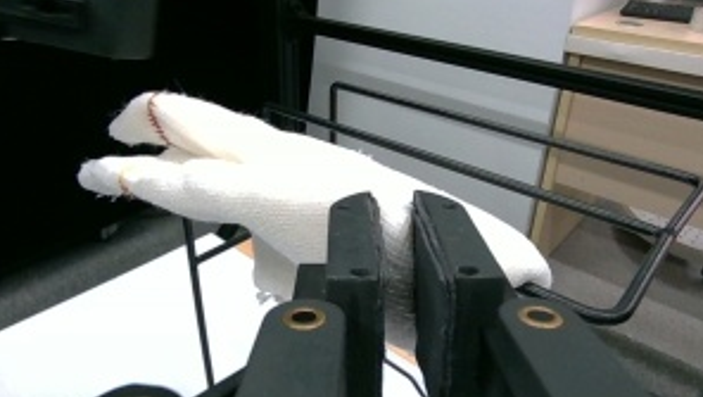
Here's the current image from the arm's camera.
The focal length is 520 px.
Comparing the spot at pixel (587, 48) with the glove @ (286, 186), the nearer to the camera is the glove @ (286, 186).
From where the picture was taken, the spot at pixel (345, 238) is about 9 cm away.
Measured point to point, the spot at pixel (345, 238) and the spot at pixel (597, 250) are 180 cm apart.
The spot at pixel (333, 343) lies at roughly 6 cm from the camera.
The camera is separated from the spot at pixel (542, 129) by 136 cm.
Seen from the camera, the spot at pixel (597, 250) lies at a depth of 169 cm.
